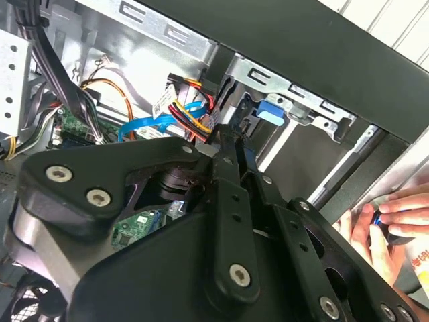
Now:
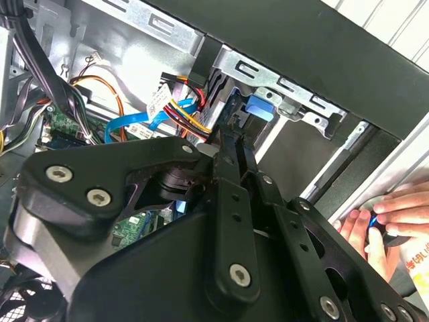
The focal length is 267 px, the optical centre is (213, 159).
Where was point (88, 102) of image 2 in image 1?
[97, 104]
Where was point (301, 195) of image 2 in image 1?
[309, 196]
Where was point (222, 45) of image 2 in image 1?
[235, 54]
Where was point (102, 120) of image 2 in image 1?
[112, 122]
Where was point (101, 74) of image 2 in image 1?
[110, 77]
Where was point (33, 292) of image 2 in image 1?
[46, 290]
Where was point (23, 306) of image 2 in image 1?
[36, 304]
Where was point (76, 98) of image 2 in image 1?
[87, 102]
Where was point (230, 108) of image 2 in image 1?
[239, 112]
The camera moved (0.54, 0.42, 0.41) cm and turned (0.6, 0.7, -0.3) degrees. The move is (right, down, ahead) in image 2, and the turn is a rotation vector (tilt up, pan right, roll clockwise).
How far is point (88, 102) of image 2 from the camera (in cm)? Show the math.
In image 1: (97, 104)
Lens distortion: small
Corrected for the turn = (97, 104) rotated by (-0.6, -0.7, 0.3) degrees = (94, 106)
Disparity in x = 94 - 88 = 6 px, too small to triangulate
Estimated depth ≈ 30.3 cm
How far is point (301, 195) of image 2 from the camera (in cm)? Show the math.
In image 1: (309, 196)
Lens distortion: small
Corrected for the turn = (309, 196) rotated by (-0.6, -0.7, 0.3) degrees = (305, 199)
Disparity in x = 305 - 301 = 4 px, too small to triangulate
Estimated depth ≈ 18.4 cm
